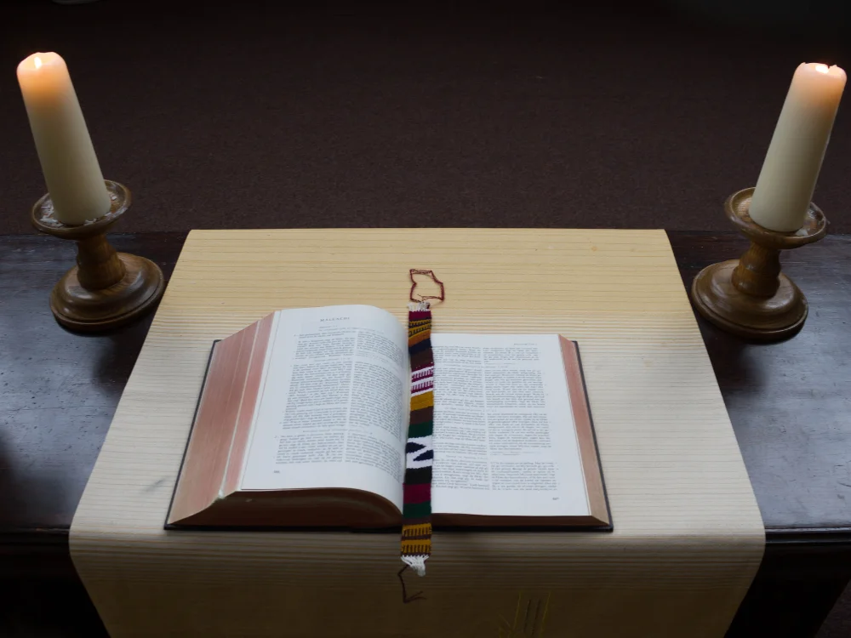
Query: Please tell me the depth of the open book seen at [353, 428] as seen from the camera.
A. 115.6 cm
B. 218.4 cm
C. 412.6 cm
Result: A. 115.6 cm
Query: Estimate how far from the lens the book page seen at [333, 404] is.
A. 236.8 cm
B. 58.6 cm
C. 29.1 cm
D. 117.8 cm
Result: D. 117.8 cm
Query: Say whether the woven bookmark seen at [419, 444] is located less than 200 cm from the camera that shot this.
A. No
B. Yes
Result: B. Yes
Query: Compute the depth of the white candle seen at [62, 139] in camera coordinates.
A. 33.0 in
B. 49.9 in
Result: B. 49.9 in
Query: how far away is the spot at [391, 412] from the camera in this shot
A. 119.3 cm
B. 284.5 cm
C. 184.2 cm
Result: A. 119.3 cm
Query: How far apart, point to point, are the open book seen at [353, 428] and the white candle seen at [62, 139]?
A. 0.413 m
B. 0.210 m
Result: A. 0.413 m
